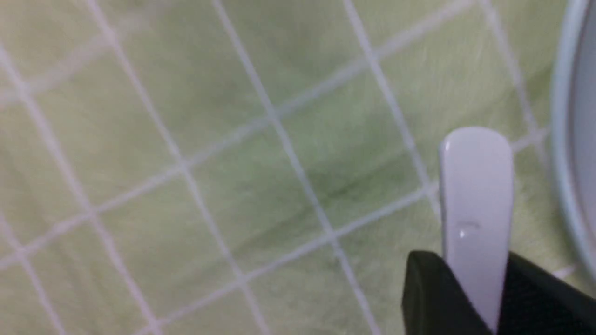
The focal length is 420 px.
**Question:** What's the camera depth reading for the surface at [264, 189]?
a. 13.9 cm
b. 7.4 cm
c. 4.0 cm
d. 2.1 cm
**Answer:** a. 13.9 cm

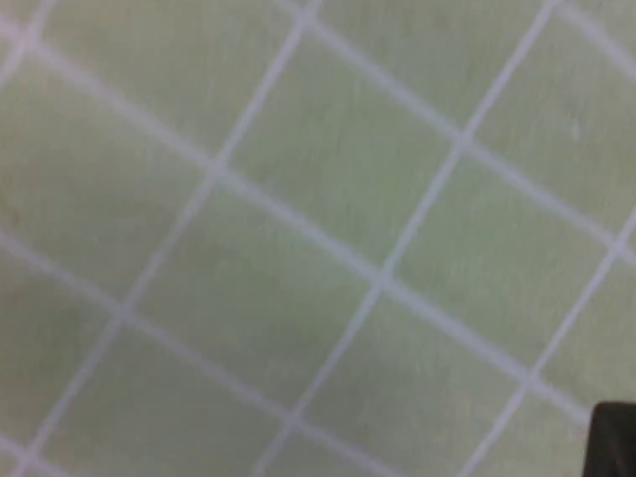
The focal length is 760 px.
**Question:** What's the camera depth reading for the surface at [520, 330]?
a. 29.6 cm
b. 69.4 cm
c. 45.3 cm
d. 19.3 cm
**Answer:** d. 19.3 cm

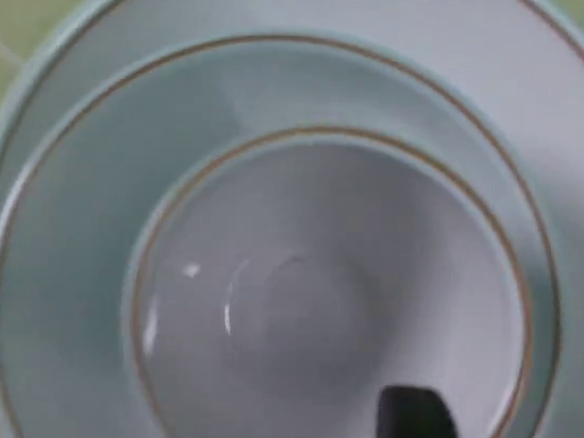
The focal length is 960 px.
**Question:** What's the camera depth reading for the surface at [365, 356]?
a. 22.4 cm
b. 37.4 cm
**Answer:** a. 22.4 cm

